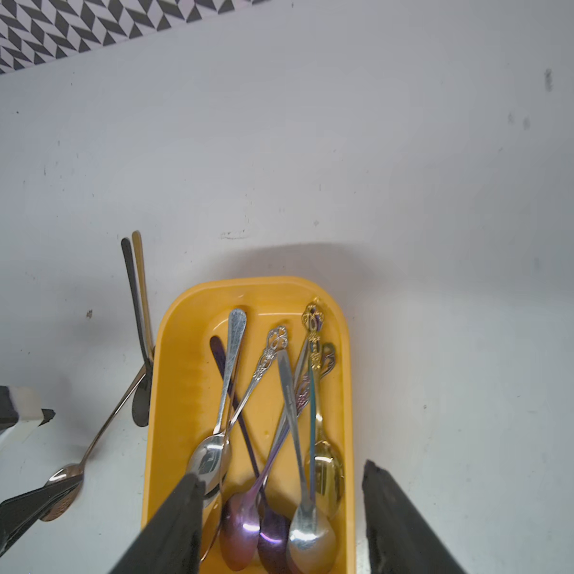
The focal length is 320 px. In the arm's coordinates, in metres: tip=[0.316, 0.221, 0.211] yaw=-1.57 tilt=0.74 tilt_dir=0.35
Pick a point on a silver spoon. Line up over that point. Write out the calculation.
Silver spoon: pixel (209, 461)
Going straight down, the gripper lands at: (331, 416)
Offset right in the picture ≈ -0.109 m
Offset up in the picture ≈ -0.040 m
Picture right, in the arm's axes = (cos(yaw), sin(yaw)) = (cos(-1.57), sin(-1.57)) = (0.001, -1.000)
Picture up, in the arm's axes = (-sin(yaw), cos(yaw)) = (1.000, 0.001)
Move = offset right × picture right + offset up × picture up = -0.109 × (0.001, -1.000) + (-0.040) × (1.000, 0.001) = (-0.040, 0.109) m
Target = tip + move = (0.316, 0.221) + (-0.040, 0.109) = (0.276, 0.330) m
Distance to move = √((-0.040)² + 0.109²) = 0.116 m
Lined up before moving (within 0.02 m)? 0.116 ≥ 0.02, so no
